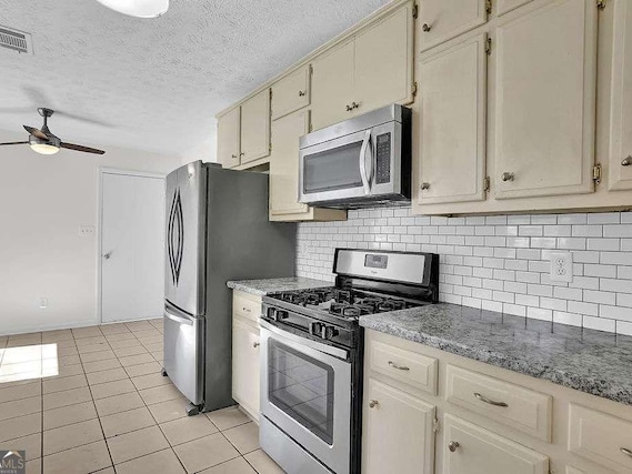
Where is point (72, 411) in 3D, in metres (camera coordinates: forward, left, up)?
(2.59, 1.73, -1.24)

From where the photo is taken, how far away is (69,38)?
2260 mm

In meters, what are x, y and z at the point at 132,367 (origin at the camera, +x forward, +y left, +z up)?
(3.47, 1.74, -1.24)

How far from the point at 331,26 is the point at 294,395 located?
6.81 ft

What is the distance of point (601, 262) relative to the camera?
1.47m

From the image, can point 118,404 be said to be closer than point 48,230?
Yes

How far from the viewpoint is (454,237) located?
1972 millimetres

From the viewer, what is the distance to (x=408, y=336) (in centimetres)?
141

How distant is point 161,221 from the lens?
5442 mm

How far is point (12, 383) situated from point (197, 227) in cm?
218

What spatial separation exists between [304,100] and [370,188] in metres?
0.95

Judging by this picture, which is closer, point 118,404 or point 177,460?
point 177,460

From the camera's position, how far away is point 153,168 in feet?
17.6

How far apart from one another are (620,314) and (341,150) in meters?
1.43

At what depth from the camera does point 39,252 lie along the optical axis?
4.56m

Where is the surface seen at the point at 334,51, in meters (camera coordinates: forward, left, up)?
(2.23, -0.11, 1.12)

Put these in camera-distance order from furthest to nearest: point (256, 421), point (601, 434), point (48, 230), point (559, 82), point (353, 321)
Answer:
point (48, 230) → point (256, 421) → point (353, 321) → point (559, 82) → point (601, 434)

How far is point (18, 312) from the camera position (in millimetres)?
4462

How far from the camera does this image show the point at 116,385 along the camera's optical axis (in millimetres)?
3052

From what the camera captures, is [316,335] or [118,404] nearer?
[316,335]

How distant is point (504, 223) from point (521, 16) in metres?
0.86

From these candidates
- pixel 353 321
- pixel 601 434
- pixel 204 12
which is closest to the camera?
pixel 601 434

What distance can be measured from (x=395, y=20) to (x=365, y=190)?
87 cm
